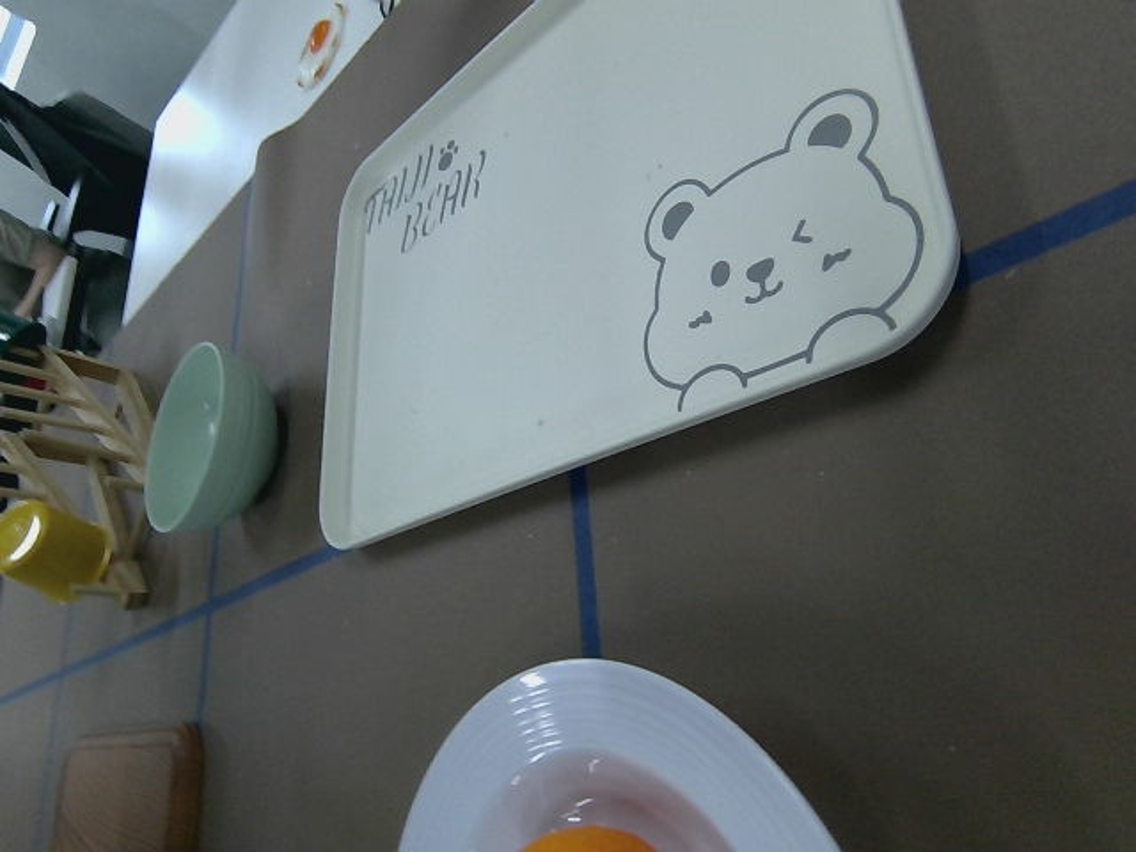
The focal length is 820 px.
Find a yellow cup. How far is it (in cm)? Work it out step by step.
Location: (54, 551)
Endpoints: (34, 587), (66, 513)
Size in the image = √((66 - 34)² + (587 - 513)²) = 81 px
True size ≈ 6.5 cm
Distance from the camera = focal length × true size / size in the image = 820 × 6.5 / 81 = 65.8 cm
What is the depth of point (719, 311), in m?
0.313
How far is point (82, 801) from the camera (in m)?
0.681
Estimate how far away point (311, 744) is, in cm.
46.2
